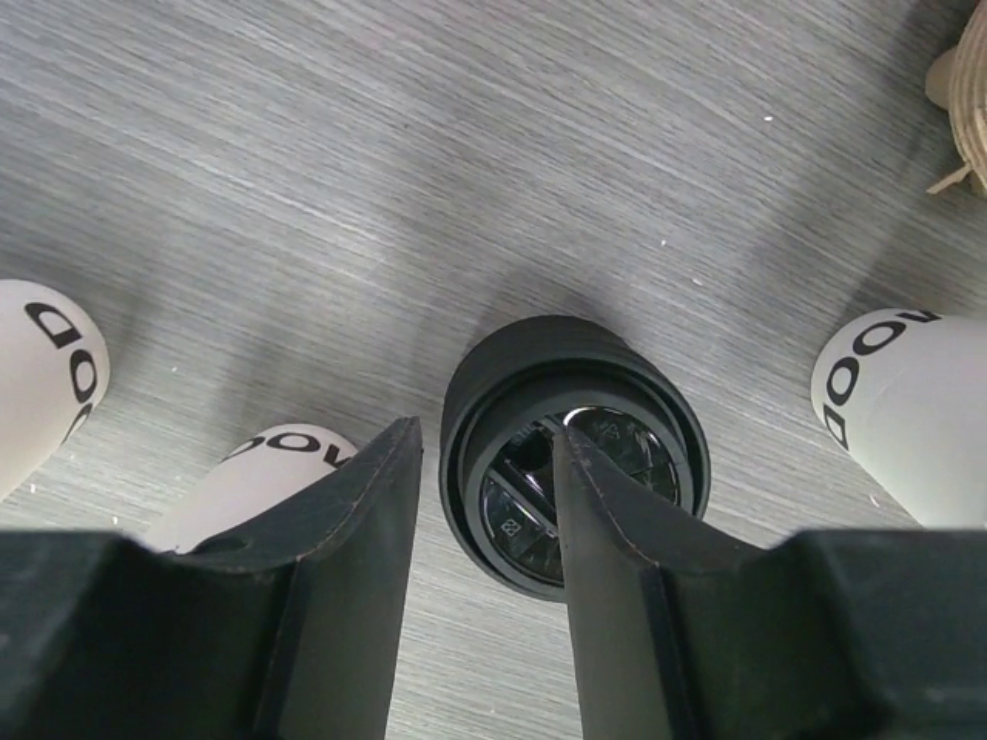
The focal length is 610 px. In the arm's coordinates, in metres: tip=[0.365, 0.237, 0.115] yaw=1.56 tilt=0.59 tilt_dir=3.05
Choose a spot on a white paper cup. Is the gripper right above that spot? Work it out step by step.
White paper cup: pixel (899, 378)
Going straight down, the gripper lands at: (479, 389)
Gap right in the picture ≈ 0.145 m
Gap up in the picture ≈ 0.001 m
Picture right, in the arm's axes = (cos(yaw), sin(yaw)) = (cos(1.56), sin(1.56)) = (0.011, 1.000)
Picture up, in the arm's axes = (-sin(yaw), cos(yaw)) = (-1.000, 0.011)
Move = gap right × picture right + gap up × picture up = 0.145 × (0.011, 1.000) + 0.001 × (-1.000, 0.011) = (0.001, 0.145) m
Goal = tip + move = (0.365, 0.237) + (0.001, 0.145) = (0.366, 0.382) m
Length of the move = √(0.001² + 0.145²) = 0.145 m
Lined up (within 0.02 m)? 0.145 ≥ 0.02, so no
